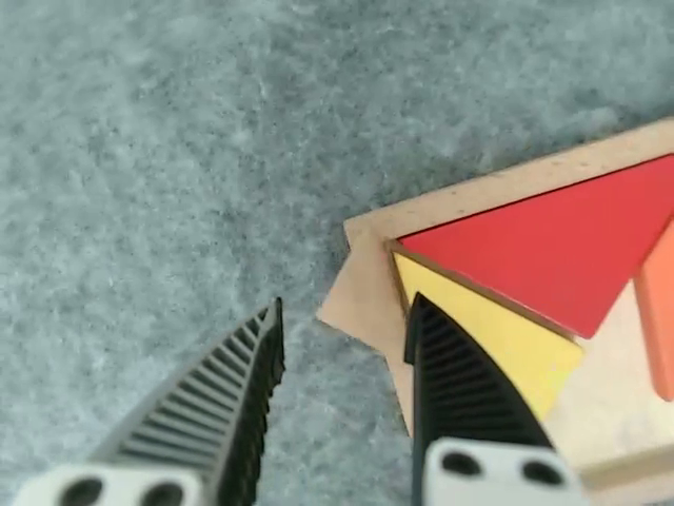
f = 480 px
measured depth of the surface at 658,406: 146mm
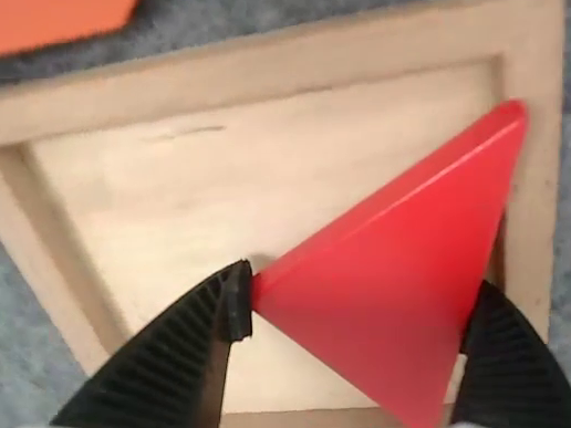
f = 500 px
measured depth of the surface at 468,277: 108mm
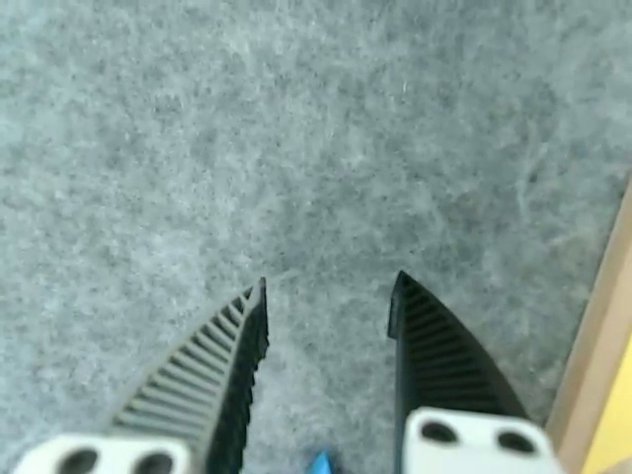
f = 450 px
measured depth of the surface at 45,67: 118mm
